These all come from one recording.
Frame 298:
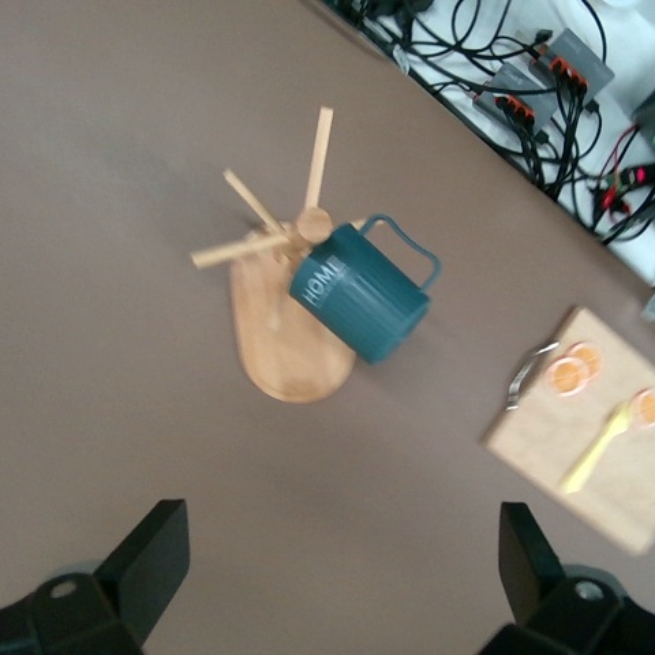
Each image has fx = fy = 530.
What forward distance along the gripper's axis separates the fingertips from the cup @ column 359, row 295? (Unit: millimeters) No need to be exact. Around 262mm
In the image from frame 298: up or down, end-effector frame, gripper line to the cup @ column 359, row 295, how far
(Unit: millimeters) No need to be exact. 69mm up
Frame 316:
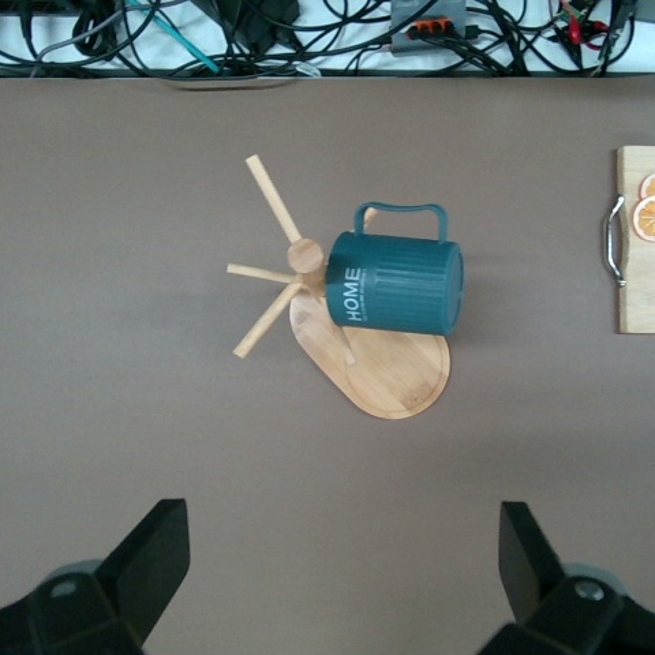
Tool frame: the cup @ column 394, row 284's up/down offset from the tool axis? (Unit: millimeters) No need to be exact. 78mm up
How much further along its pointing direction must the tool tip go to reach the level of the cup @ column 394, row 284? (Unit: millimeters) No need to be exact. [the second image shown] Around 252mm
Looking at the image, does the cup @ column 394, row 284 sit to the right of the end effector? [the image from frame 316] Yep
